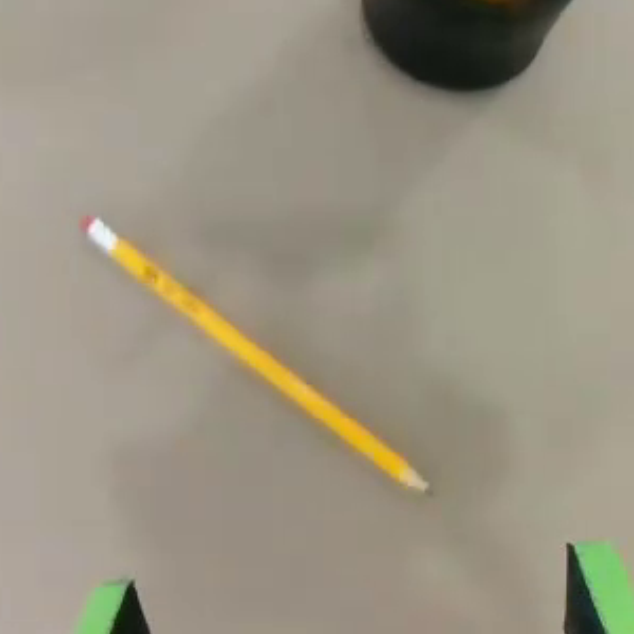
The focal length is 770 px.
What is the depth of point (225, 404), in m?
0.319
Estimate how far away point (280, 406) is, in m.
0.320
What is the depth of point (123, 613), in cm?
13.3
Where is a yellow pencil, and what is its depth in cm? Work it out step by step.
Location: (151, 275)
Endpoints: (85, 224), (426, 491)
Span in pixels = sqrt((426 - 85)^2 + (491 - 224)^2) = 433 px
Physical span ≈ 18.5 cm
Distance = focal length * physical span / span in pixels = 770 * 18.5 / 433 = 32.9 cm
